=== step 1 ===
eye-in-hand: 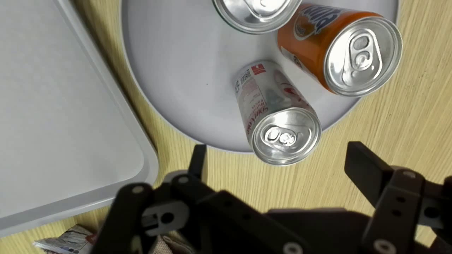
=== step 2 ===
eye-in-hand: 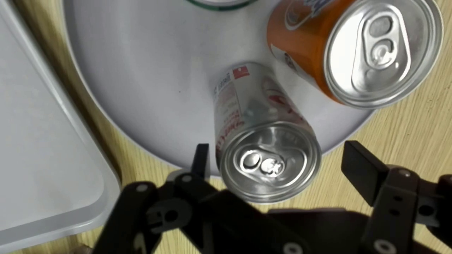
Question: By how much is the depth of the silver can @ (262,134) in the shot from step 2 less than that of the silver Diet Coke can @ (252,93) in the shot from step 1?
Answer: 8.9 centimeters

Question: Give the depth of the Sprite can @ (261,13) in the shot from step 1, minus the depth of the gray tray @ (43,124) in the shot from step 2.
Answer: -7.6 centimeters

